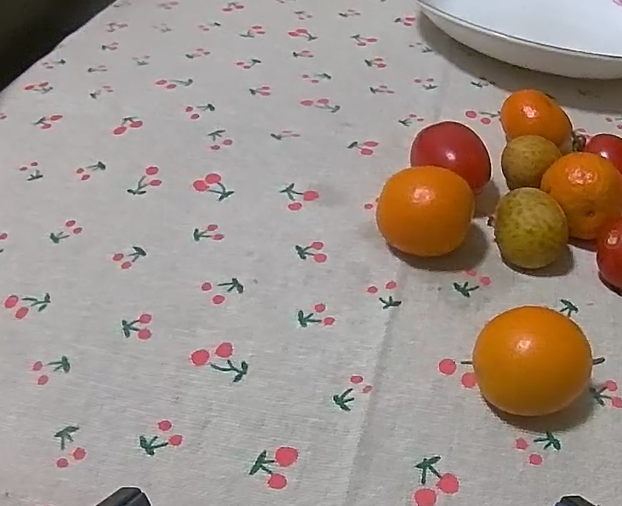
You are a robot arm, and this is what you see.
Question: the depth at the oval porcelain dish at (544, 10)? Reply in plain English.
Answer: Roughly 15.4 inches from the viewpoint.

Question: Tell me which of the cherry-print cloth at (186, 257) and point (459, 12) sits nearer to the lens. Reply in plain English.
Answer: Closer: the cherry-print cloth at (186, 257)

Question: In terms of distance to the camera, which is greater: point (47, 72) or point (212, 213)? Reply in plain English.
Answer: My answer is point (47, 72).

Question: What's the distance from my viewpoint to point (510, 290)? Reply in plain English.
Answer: Around 8.7 inches.

